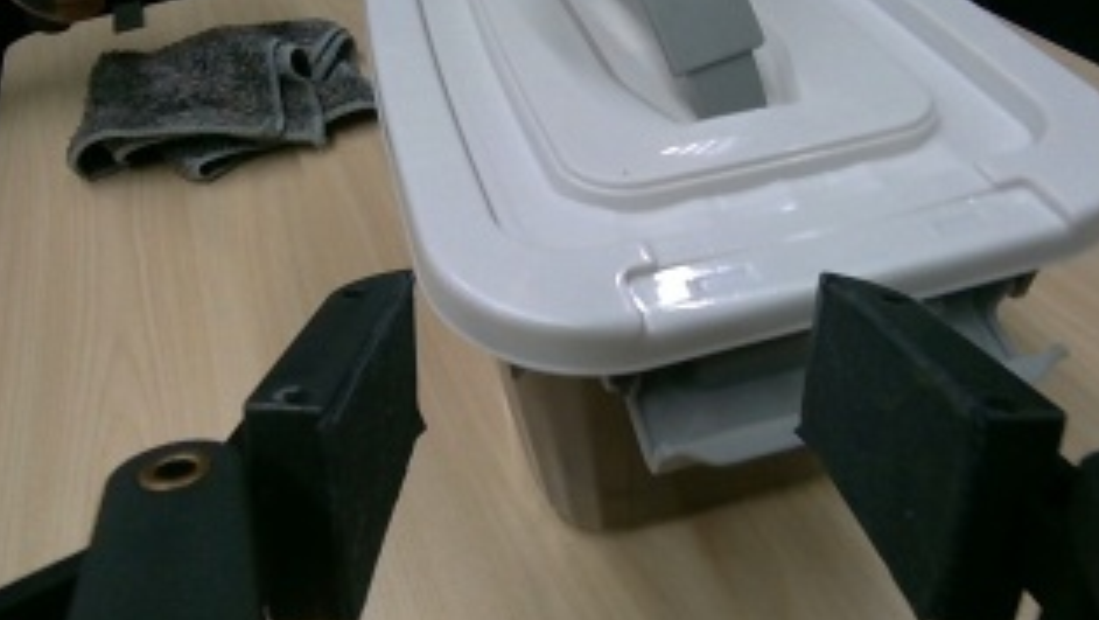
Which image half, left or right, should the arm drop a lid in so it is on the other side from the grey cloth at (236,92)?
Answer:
right
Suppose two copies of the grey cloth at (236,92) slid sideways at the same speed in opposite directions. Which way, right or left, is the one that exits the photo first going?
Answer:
left
